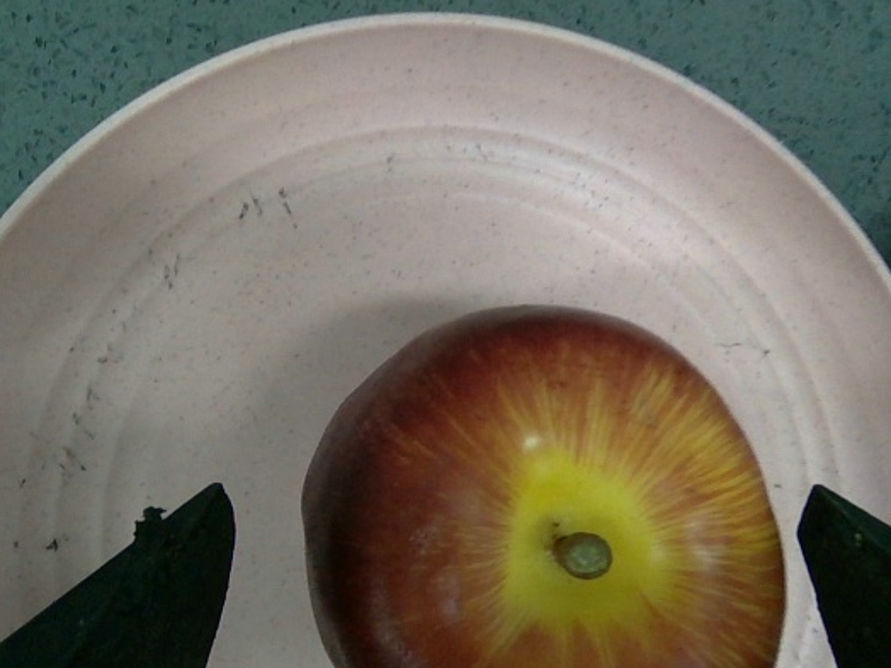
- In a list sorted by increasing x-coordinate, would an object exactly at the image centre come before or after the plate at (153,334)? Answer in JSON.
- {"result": "after"}
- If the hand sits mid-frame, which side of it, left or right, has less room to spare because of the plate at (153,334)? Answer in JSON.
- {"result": "left"}
